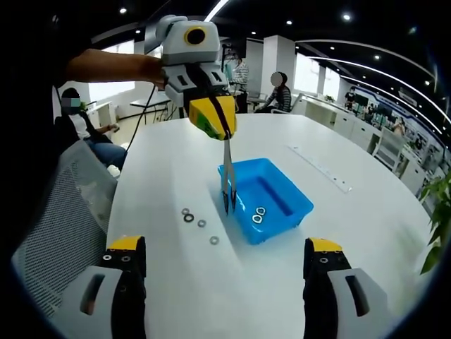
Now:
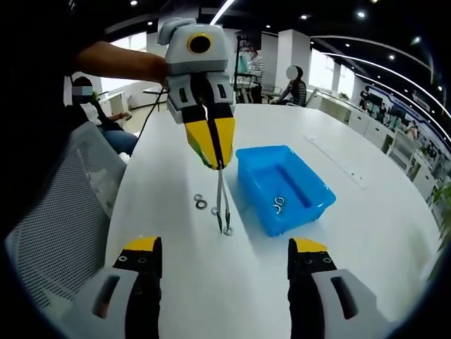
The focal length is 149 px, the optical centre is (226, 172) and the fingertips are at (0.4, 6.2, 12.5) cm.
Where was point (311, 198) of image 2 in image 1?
[291, 206]
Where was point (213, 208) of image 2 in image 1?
[199, 221]
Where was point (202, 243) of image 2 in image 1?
[190, 253]
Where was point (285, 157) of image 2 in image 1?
[266, 169]
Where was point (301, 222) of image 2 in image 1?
[282, 230]
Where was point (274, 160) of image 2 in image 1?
[255, 173]
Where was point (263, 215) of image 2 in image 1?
[245, 225]
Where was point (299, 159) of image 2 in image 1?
[278, 170]
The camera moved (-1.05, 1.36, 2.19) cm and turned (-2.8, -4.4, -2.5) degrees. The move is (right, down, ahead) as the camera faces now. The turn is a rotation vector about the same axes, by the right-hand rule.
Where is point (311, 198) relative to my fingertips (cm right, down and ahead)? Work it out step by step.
In image 1: (291, 206)
Lens distortion: too large to triangulate
Depth ≈ 24.1 cm
Right of the camera ≈ 15.7 cm
Down from the camera ≈ 4.7 cm
Offset = (right, down, depth) - fingertips = (15.7, 4.7, 24.1) - (0.4, 6.2, 12.5) = (15.3, -1.5, 11.6) cm
Would the fingertips close on that exact spot? no
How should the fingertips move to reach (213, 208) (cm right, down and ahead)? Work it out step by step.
In image 1: (199, 221)
Lens distortion: small
Without the rotation = (199, 221) rotated by (2.8, 4.4, 2.5) degrees = (209, 212)
Parallax in x = 209 - 213 = -4 px, too small to triangulate
Depth ≈ 24.0 cm
Right of the camera ≈ -2.2 cm
Down from the camera ≈ 6.0 cm
Offset = (right, down, depth) - fingertips = (-2.2, 6.0, 24.0) - (0.4, 6.2, 12.5) = (-2.6, -0.2, 11.5) cm
Would the fingertips close on that exact spot? no
